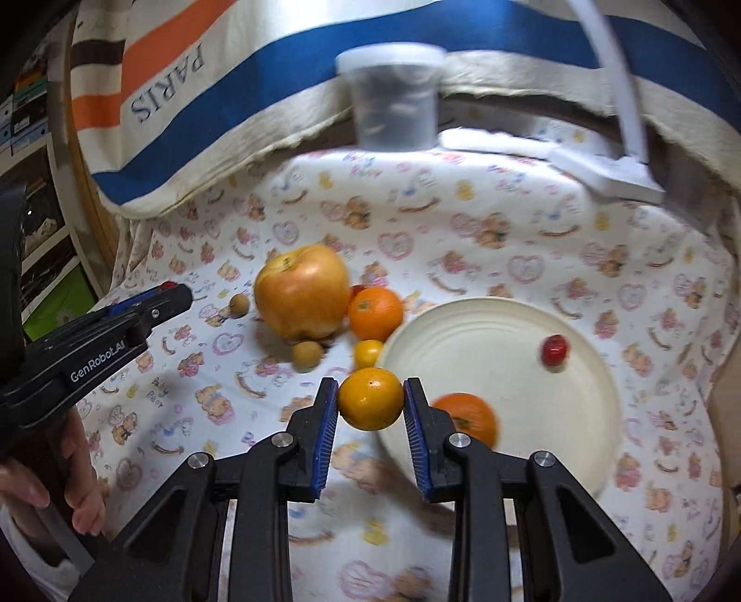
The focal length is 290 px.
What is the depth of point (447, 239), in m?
0.257
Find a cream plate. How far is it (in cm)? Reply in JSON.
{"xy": [480, 346], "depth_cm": 23.3}
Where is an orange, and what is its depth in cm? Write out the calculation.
Pixel: (374, 310)
Edges: (354, 334), (394, 292)
Size in the image = sqrt((394 - 354)**2 + (334 - 292)**2) = 58 px
Physical size ~ 4.8 cm
Depth = focal length * physical size / size in the image = 290 * 4.8 / 58 = 24.0 cm
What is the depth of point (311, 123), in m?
0.233
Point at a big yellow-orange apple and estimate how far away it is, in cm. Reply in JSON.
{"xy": [302, 289], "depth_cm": 21.0}
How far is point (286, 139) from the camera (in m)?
0.234
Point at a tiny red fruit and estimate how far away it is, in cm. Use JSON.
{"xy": [554, 352], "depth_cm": 20.0}
